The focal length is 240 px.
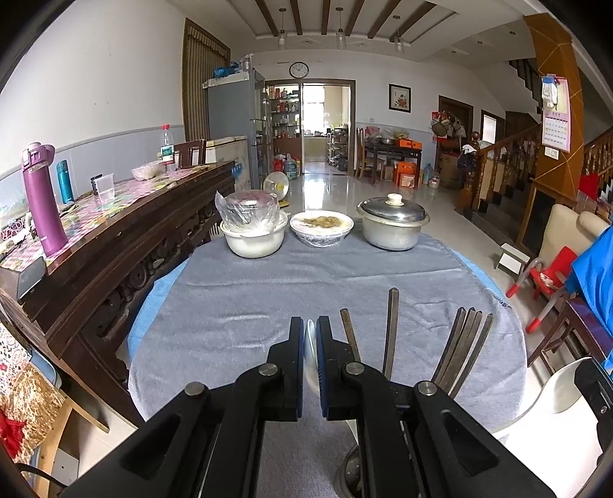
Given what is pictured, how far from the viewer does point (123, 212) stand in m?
0.391

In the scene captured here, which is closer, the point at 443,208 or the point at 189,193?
the point at 189,193

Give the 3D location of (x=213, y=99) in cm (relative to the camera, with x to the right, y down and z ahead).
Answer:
(-118.9, -210.0, 229.9)

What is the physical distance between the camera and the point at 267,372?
76 mm

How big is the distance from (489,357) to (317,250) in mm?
496

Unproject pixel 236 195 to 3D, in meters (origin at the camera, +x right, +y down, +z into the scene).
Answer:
(-0.179, -0.172, 0.566)

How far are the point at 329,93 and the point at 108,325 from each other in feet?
16.519

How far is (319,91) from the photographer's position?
149.66 inches

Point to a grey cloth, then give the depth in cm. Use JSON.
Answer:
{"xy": [268, 291], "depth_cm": 49.2}

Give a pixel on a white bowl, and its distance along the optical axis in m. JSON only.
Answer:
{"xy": [255, 239], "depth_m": 0.563}

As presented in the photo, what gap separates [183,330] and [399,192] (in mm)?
3837

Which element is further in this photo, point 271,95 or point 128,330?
point 271,95

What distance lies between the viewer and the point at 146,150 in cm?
148.6

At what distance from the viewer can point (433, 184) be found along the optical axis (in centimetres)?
394.1

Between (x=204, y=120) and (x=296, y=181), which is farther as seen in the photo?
(x=296, y=181)

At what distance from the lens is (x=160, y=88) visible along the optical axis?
4.628 feet

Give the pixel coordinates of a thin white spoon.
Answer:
(309,345)

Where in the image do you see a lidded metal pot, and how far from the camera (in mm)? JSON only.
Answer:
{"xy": [393, 224], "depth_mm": 573}

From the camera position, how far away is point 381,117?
386.9 cm

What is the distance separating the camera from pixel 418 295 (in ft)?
1.536

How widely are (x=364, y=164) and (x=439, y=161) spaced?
1736mm
